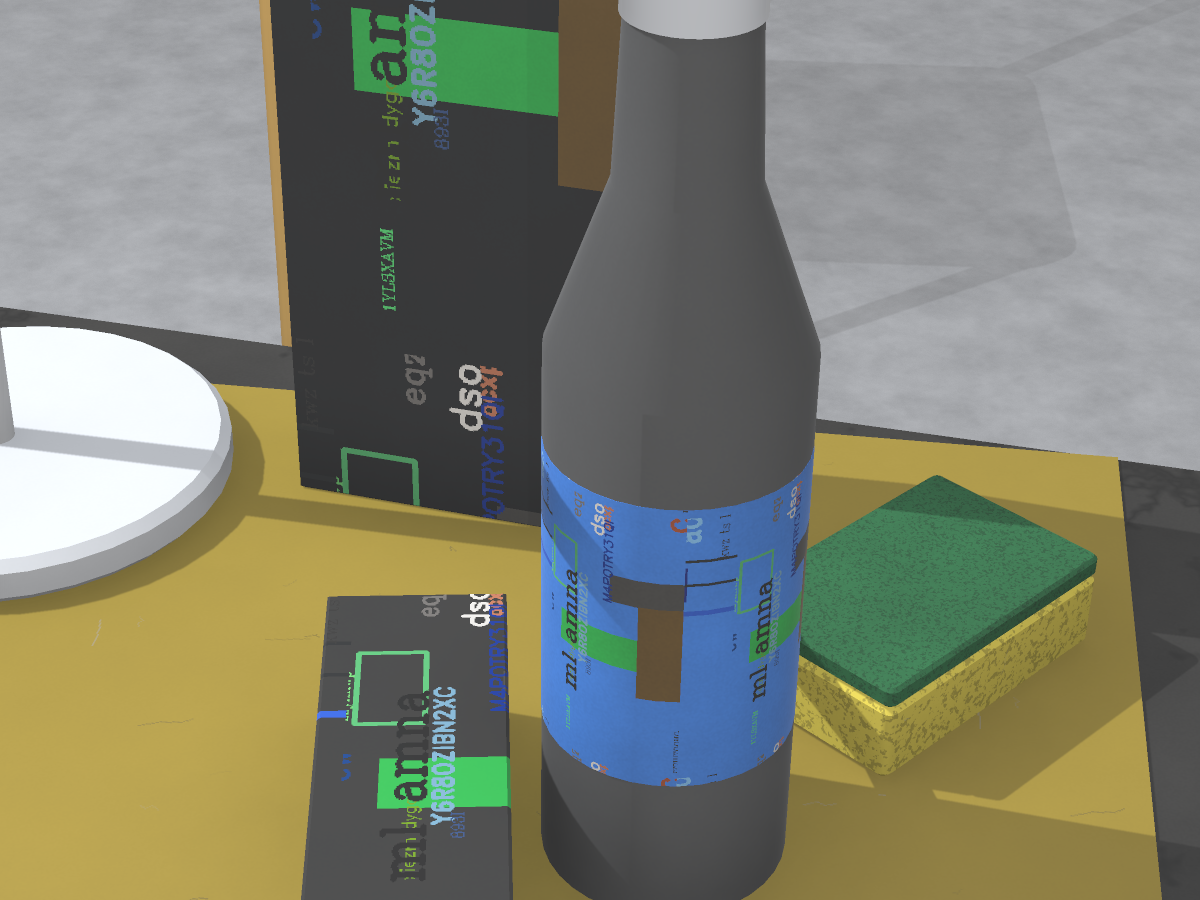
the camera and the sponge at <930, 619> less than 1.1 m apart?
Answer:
yes
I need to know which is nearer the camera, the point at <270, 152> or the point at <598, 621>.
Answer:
the point at <598, 621>
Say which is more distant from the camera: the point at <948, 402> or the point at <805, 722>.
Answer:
the point at <948, 402>
